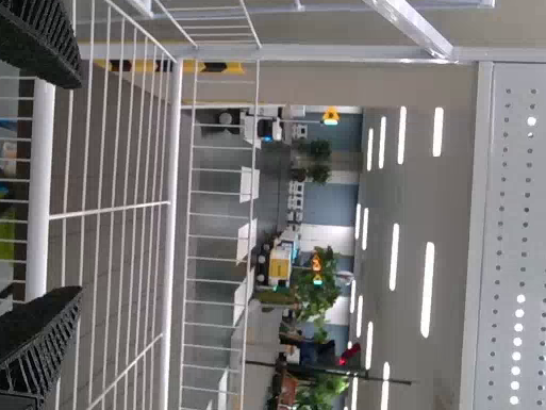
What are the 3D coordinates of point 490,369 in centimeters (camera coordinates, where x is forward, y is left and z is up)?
(48.2, -23.9, -18.1)

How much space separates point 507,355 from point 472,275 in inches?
3.74

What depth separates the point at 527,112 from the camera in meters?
0.462

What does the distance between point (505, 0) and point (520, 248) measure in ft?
4.152

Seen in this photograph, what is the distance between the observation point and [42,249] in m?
0.252

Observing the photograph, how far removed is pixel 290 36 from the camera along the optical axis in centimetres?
147.6

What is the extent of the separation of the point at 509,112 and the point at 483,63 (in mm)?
60

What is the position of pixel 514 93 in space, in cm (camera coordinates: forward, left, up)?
(46.2, -26.2, 12.2)

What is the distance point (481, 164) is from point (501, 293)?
143 millimetres

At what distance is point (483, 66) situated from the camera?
463mm

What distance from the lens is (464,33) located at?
1.404 metres

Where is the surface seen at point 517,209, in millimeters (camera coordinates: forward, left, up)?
(468, -265, -4)

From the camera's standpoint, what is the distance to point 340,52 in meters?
0.472

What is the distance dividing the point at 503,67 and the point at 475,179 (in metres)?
0.126

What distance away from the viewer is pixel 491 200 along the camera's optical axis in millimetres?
469

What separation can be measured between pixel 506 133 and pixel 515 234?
111mm

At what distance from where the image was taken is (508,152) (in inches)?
18.33

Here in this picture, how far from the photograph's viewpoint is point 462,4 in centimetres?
122.9
